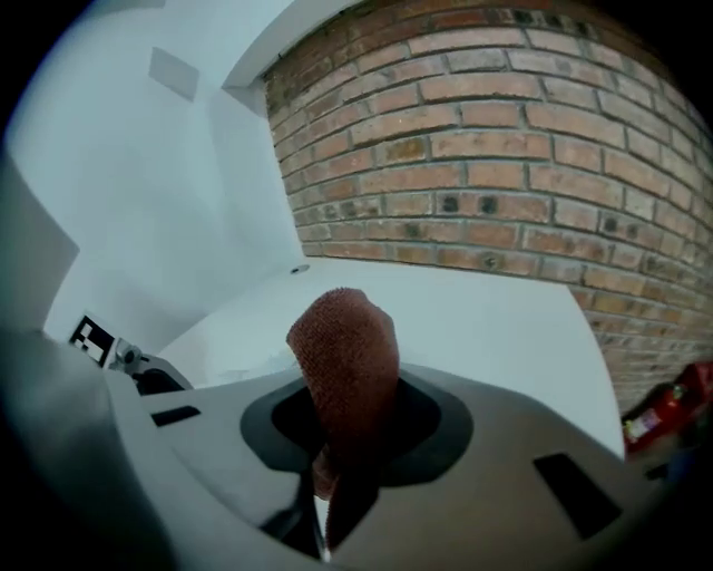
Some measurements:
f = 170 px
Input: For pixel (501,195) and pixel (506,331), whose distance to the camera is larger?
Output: Pixel (501,195).
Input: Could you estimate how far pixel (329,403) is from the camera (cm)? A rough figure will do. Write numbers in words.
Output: Six centimetres.
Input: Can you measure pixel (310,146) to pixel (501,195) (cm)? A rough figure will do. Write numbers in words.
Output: Fifty centimetres.
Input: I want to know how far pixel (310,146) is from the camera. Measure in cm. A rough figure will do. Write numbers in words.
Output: Forty centimetres.
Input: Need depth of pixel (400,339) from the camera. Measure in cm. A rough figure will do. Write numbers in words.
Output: Twenty-four centimetres.
